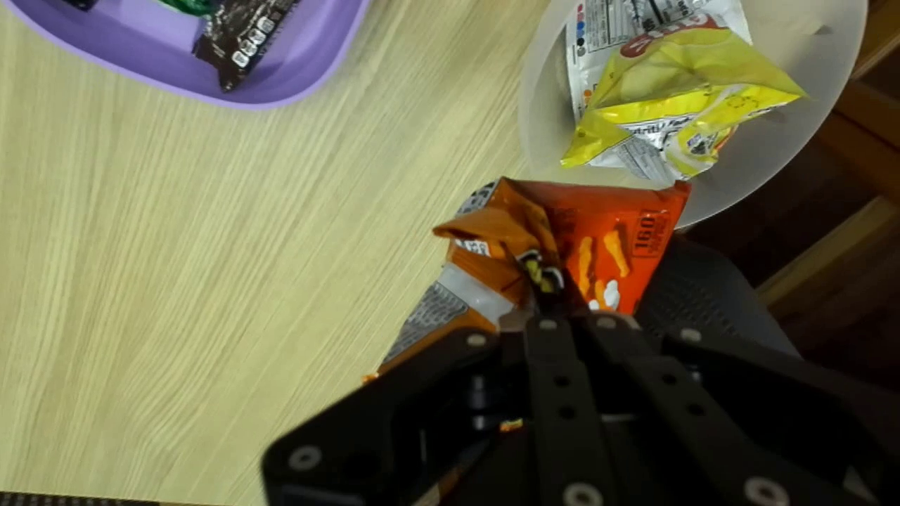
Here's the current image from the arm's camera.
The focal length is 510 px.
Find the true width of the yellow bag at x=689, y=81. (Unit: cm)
About 11.8 centimeters, judging by the image.
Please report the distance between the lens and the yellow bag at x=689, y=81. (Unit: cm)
About 25.2 centimeters from the camera.
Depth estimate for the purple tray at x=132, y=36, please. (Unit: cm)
29.6 centimeters, roughly.
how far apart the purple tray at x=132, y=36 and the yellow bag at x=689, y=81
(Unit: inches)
~12.1 inches
